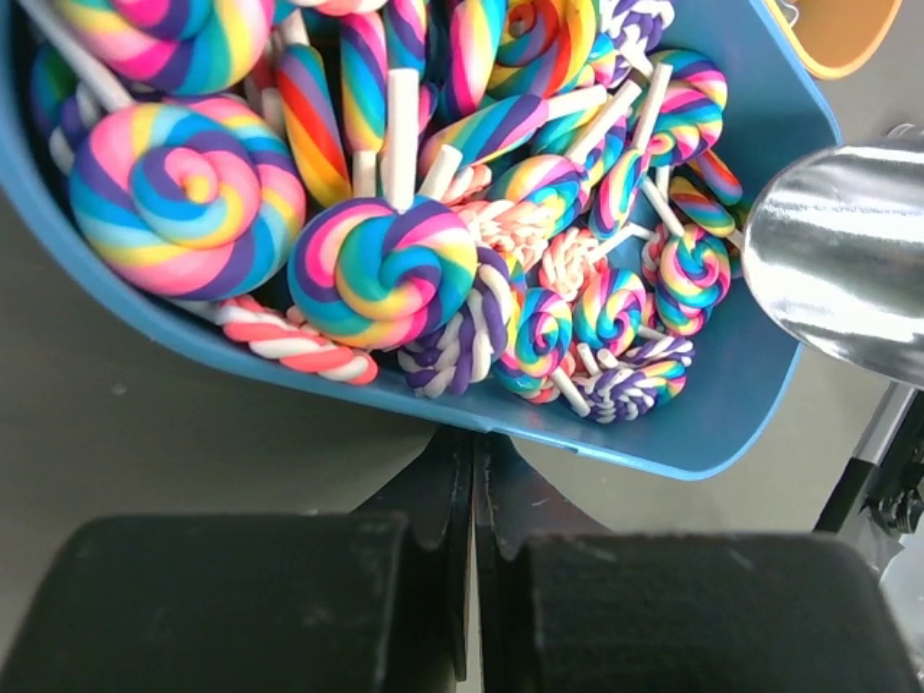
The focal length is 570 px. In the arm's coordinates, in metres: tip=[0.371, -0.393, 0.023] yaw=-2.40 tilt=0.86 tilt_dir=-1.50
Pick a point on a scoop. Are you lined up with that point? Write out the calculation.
Scoop: pixel (832, 259)
Spot straight below the gripper: (472, 419)
Gap right in the picture ~ 0.063 m
Gap up in the picture ~ 0.042 m
Picture right, in the arm's axes = (cos(yaw), sin(yaw)) = (cos(-2.40), sin(-2.40)) = (-0.737, -0.675)
Picture up, in the arm's axes = (-sin(yaw), cos(yaw)) = (0.675, -0.737)
Move = gap right * picture right + gap up * picture up = 0.063 * (-0.737, -0.675) + 0.042 * (0.675, -0.737) = (-0.018, -0.073) m
New position = tip + move = (0.371, -0.393) + (-0.018, -0.073) = (0.353, -0.466) m
Distance to move = sqrt((-0.018)**2 + (-0.073)**2) = 0.075 m
Lined up (within 0.02 m)? 0.075 >= 0.02, so no
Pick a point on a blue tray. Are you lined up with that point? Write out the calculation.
Blue tray: pixel (777, 116)
Spot straight below the gripper: (472, 419)
Gap right in the picture ~ 0.073 m
Gap up in the picture ~ 0.077 m
Picture right, in the arm's axes = (cos(yaw), sin(yaw)) = (cos(-2.40), sin(-2.40)) = (-0.737, -0.675)
Picture up, in the arm's axes = (-sin(yaw), cos(yaw)) = (0.675, -0.737)
Move = gap right * picture right + gap up * picture up = 0.073 * (-0.737, -0.675) + 0.077 * (0.675, -0.737) = (-0.002, -0.106) m
New position = tip + move = (0.371, -0.393) + (-0.002, -0.106) = (0.369, -0.499) m
Distance to move = sqrt((-0.002)**2 + (-0.106)**2) = 0.106 m
Lined up (within 0.02 m)? 0.106 >= 0.02, so no
